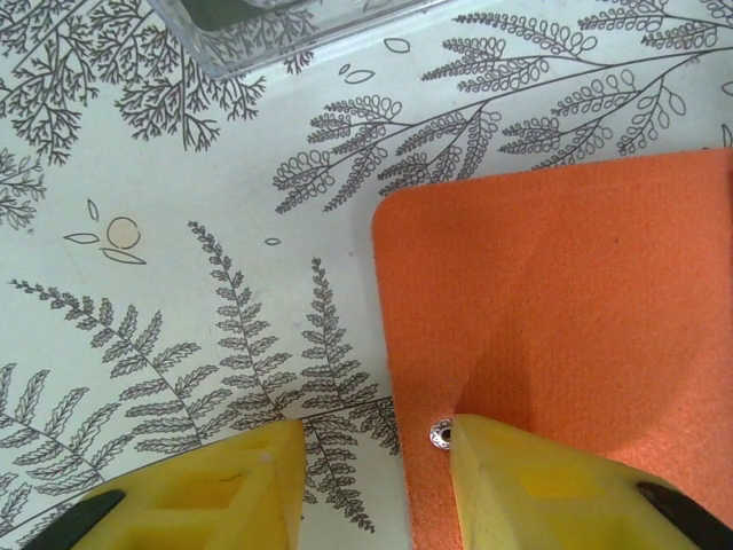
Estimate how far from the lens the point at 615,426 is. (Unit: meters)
0.089 m
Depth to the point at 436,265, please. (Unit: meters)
0.090 m
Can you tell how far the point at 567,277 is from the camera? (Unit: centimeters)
8.8 cm
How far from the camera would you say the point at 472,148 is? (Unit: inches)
3.7 in
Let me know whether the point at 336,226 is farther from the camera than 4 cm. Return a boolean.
true
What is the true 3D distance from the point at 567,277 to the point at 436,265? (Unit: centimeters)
2.6 cm
